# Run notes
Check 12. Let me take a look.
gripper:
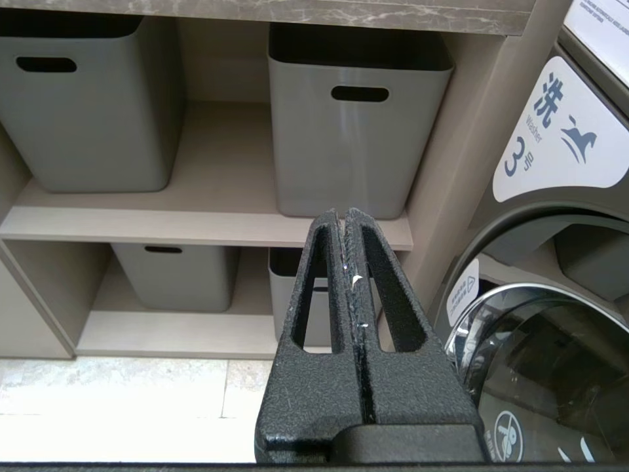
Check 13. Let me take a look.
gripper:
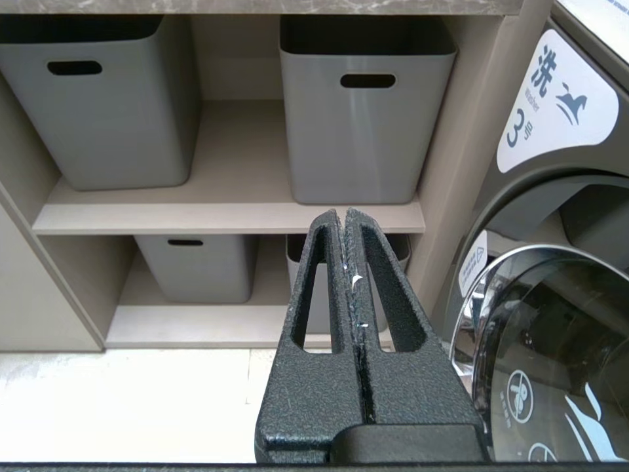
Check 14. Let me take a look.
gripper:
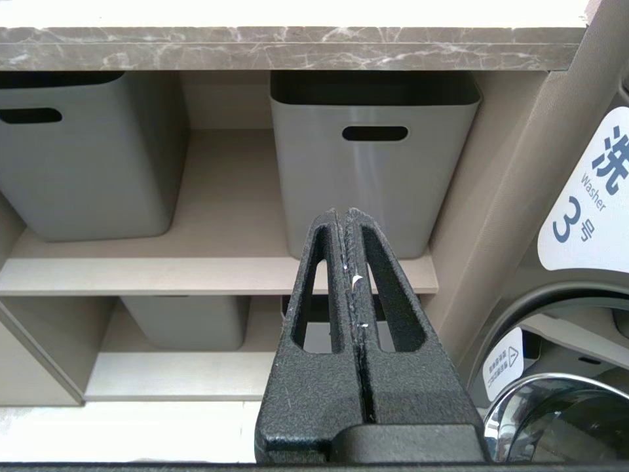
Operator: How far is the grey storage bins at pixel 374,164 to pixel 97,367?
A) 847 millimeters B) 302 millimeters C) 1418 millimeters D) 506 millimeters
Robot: A)
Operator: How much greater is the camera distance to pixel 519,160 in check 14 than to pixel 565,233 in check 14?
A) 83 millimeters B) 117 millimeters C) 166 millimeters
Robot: A)
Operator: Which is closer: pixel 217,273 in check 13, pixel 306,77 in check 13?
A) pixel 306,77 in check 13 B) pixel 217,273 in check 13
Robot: A)
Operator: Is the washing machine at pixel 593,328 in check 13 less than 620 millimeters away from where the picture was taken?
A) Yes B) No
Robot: A)
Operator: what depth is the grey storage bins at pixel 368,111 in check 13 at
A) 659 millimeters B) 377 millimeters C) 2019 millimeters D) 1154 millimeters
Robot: A)
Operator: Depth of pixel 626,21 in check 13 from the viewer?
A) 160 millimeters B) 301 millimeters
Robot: B)
